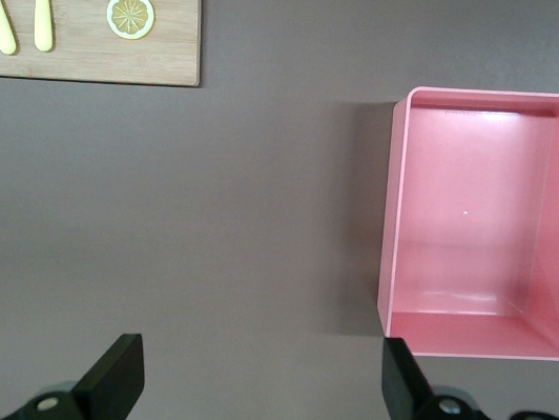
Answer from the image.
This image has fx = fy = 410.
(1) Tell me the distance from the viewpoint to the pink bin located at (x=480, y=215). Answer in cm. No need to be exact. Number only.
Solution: 56
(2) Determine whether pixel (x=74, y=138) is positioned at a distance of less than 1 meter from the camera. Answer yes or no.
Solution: yes
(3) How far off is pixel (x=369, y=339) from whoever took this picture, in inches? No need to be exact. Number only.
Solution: 24
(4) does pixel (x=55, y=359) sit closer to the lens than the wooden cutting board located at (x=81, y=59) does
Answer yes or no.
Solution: no
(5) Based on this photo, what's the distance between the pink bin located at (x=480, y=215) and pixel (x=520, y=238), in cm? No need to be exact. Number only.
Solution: 7
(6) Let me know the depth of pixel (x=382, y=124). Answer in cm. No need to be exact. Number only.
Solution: 54
